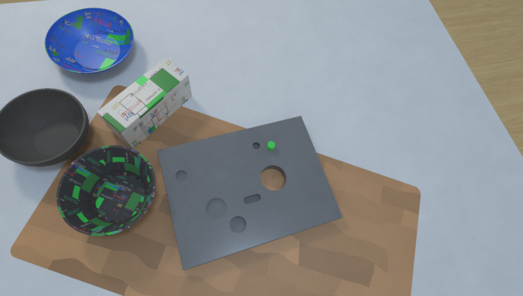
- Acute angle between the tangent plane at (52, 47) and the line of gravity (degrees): 36
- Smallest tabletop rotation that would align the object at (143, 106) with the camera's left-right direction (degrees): 52
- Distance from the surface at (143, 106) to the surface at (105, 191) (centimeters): 12.1
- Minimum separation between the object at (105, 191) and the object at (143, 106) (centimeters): 1.5
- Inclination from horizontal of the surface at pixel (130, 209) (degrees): 0
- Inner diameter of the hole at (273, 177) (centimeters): 3.6
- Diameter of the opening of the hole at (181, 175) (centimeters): 1.5
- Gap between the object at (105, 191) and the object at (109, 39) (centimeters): 12.5
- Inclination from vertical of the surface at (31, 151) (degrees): 52
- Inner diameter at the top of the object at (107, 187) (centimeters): 10.2
